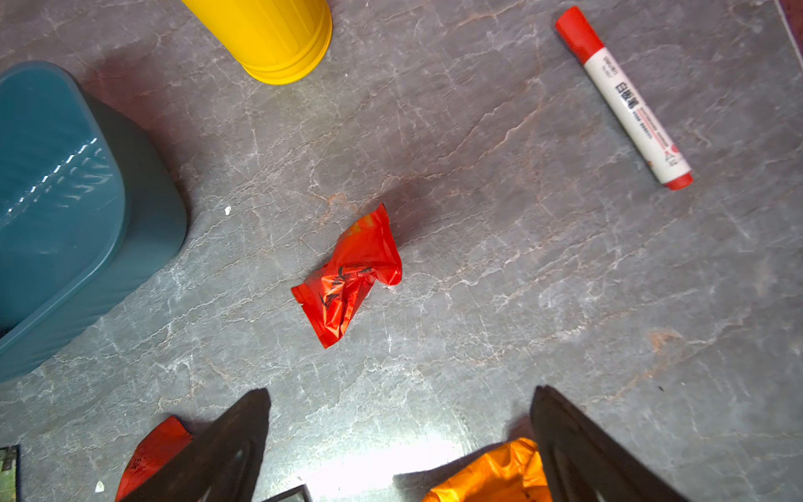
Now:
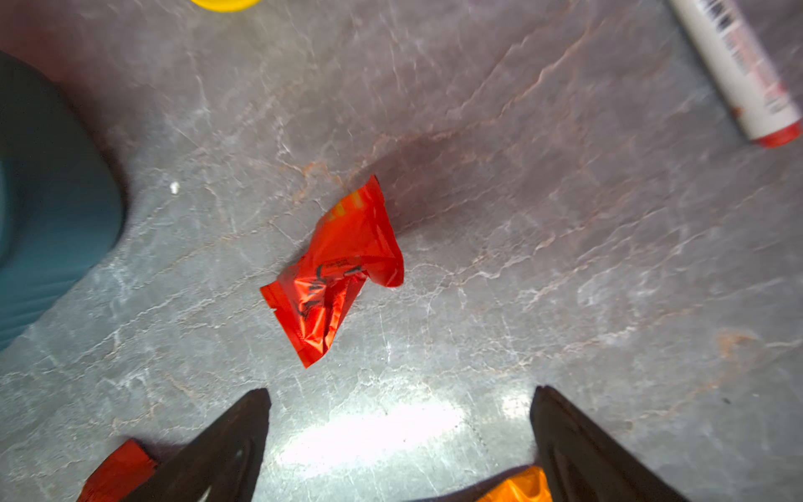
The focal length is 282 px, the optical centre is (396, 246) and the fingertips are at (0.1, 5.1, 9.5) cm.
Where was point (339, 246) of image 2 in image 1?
[355, 253]
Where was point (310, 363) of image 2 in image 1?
[328, 345]
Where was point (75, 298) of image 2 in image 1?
[140, 296]
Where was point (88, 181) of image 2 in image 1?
[164, 204]
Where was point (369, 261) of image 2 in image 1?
[377, 265]
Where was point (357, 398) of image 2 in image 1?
[363, 382]
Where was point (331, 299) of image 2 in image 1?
[346, 296]
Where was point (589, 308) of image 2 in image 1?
[548, 311]
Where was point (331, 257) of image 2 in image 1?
[350, 261]
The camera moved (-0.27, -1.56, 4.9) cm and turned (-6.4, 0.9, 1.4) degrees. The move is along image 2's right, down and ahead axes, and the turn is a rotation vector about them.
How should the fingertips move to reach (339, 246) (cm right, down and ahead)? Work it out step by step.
In image 1: (355, 253)
Lens distortion: small
Without the rotation = (355, 253) rotated by (6.4, -0.9, -1.4) degrees = (350, 222)
Disparity in y = 222 - 246 = -24 px
Pixels from centre = 222 - 246 = -24 px
Depth = (focal length * move down - pixels from centre * move ahead) / disparity = (282 * (-1.56) - (-24) * 4.9) / (-24) = (-439.92 - (-117.6)) / (-24) = -322.32 / (-24) = 13.4 cm
Right of the camera = (x - centre x) * depth / focal length = (339 - 396) * 13.4 / 282 = -2.7 cm
Down from the camera = (y - centre y) * depth / focal length = (246 - 246) * 13.4 / 282 = 0.0 cm
Offset = (right, down, depth) - fingertips = (-2.7, 0.0, 13.4) - (0.1, 5.1, 9.5) = (-2.8, -5.1, 3.9) cm
Is that point where the fingertips would close? no
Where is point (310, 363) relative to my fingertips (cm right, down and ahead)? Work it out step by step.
In image 1: (328, 345)
Lens distortion: small
Without the rotation = (328, 345) rotated by (6.4, -0.9, -1.4) degrees = (328, 313)
Disparity in y = 313 - 363 = -50 px
Pixels from centre = 313 - 246 = 67 px
Depth = (focal length * move down - pixels from centre * move ahead) / disparity = (282 * (-1.56) - 67 * 4.9) / (-50) = (-439.92 - 328.3) / (-50) = -768.22 / (-50) = 15.4 cm
Right of the camera: about -4.7 cm
Down from the camera: about 6.0 cm
Offset = (right, down, depth) - fingertips = (-4.7, 6.0, 15.4) - (0.1, 5.1, 9.5) = (-4.8, 0.9, 5.9) cm
Is that point where the fingertips would close? no
